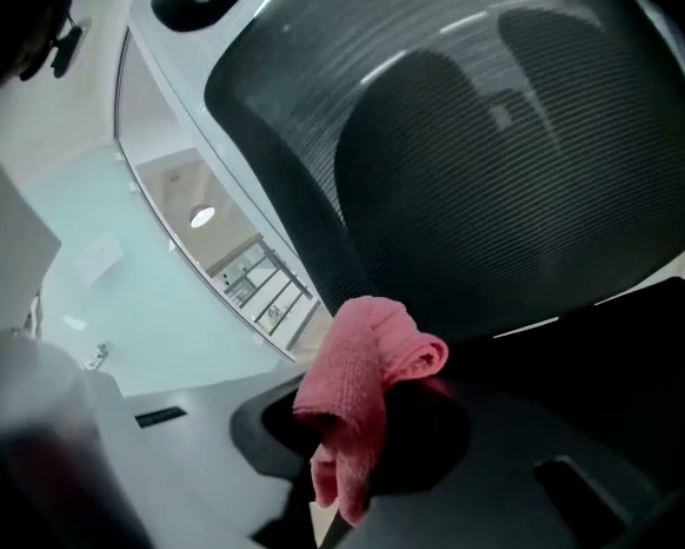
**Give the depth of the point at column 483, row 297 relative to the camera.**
Approximately 0.127 m.

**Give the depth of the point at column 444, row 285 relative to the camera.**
Approximately 0.138 m.

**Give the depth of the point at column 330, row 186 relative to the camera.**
Approximately 0.160 m.

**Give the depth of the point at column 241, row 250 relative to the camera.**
Approximately 1.600 m.

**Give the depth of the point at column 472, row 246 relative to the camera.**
Approximately 0.116 m.

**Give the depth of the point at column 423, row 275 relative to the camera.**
Approximately 0.143 m.

